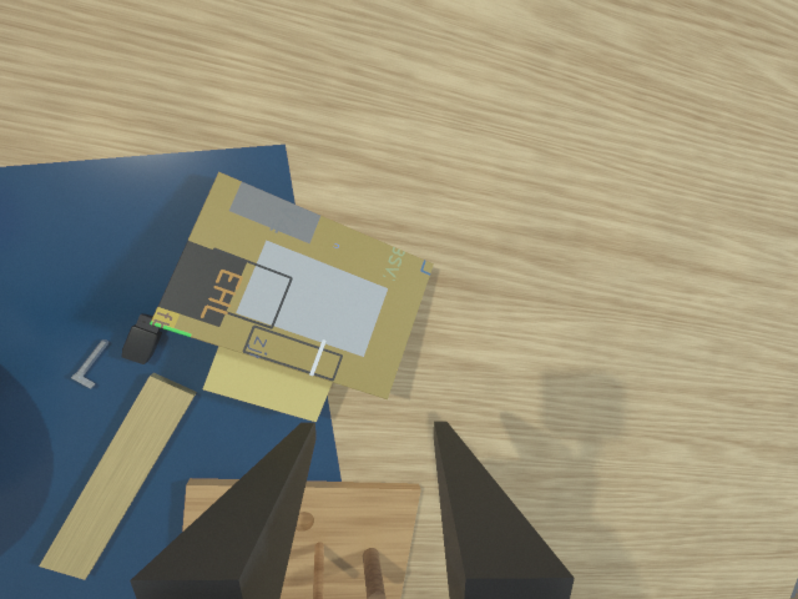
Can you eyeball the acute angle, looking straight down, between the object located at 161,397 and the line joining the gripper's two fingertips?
57 deg

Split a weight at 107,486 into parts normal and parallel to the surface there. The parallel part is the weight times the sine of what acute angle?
0 deg

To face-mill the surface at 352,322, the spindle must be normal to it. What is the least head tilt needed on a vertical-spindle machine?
14 deg

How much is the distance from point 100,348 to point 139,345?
1 in

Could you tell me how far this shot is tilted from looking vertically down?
15 deg

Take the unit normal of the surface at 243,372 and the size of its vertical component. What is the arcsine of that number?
90 deg

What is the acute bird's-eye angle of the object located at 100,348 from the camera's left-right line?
50 deg

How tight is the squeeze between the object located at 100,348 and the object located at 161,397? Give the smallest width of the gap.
1 in

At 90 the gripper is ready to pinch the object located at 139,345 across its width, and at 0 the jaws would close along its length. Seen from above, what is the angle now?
64 deg

